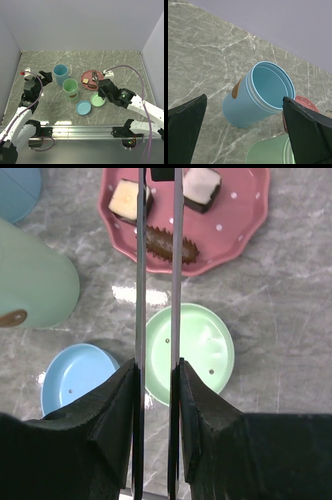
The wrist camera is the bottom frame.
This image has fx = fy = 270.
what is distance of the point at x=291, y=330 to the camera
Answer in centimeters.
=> 30.9 cm.
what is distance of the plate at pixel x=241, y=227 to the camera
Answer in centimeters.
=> 31.0 cm.
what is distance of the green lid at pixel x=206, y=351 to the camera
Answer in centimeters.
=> 30.6 cm.
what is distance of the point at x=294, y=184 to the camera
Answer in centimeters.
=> 31.2 cm.
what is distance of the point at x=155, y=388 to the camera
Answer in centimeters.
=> 30.6 cm.
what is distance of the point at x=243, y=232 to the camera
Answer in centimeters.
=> 30.5 cm.
